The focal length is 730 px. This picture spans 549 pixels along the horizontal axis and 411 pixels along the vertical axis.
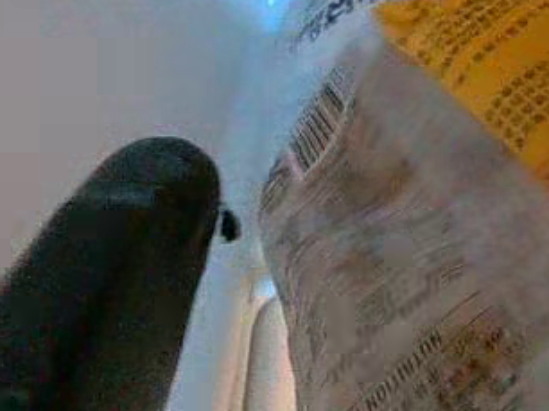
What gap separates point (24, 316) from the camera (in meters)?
0.070

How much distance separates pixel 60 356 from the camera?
0.068m

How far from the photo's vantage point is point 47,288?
0.239ft

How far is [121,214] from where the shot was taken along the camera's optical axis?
0.265ft

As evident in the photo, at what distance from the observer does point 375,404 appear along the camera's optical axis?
100 mm

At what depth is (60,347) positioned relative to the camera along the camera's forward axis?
0.225ft

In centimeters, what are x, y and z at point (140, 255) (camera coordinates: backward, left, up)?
(-7.9, 1.3, -0.5)

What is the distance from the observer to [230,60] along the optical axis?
27.0cm

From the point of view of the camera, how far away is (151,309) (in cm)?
8.0

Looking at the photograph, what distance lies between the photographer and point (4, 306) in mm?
73
